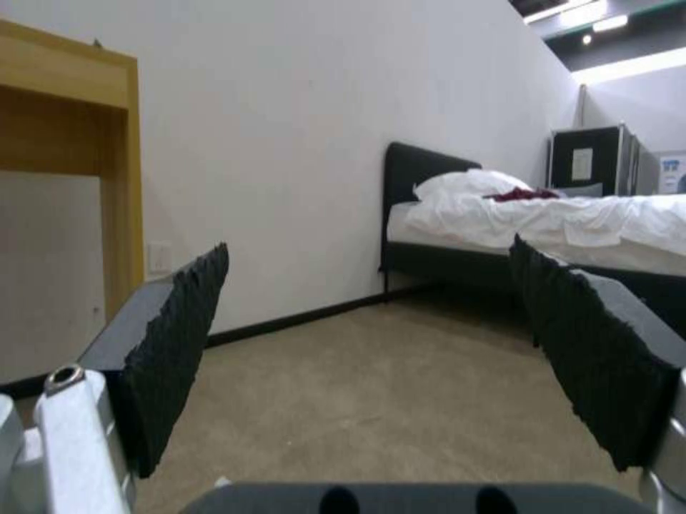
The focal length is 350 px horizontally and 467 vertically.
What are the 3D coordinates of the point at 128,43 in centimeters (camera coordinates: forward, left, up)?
(130.5, 81.7, 60.1)

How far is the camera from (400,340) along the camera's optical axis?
1.757m

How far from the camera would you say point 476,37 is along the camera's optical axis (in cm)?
313.0

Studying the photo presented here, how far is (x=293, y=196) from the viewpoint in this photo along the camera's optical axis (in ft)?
6.122

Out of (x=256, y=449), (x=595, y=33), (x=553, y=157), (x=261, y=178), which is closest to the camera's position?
(x=256, y=449)

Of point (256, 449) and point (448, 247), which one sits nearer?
point (256, 449)

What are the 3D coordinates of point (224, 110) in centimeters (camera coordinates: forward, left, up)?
(158.2, 54.5, 49.8)

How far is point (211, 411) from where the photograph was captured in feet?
3.640

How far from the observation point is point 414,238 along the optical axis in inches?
85.15

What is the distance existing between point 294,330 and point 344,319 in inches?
13.10

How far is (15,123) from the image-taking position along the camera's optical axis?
100.2cm

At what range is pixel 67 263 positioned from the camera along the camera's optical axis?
3.984 ft

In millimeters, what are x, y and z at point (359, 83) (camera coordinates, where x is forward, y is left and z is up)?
(2160, -96, 801)

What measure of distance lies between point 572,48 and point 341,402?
24.897 feet

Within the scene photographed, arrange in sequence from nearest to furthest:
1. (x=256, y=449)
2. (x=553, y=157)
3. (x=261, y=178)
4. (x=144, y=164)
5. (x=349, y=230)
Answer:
(x=256, y=449) → (x=144, y=164) → (x=261, y=178) → (x=349, y=230) → (x=553, y=157)

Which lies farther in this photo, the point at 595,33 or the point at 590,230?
the point at 595,33

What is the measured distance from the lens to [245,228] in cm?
168.2

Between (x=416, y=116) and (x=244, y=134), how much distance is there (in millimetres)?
1424

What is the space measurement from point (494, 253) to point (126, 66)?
1672 mm

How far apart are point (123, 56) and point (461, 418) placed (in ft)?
4.141

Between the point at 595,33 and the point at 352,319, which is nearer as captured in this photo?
the point at 352,319

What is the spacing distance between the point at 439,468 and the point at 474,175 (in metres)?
1.765

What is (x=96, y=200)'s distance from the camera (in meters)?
1.264
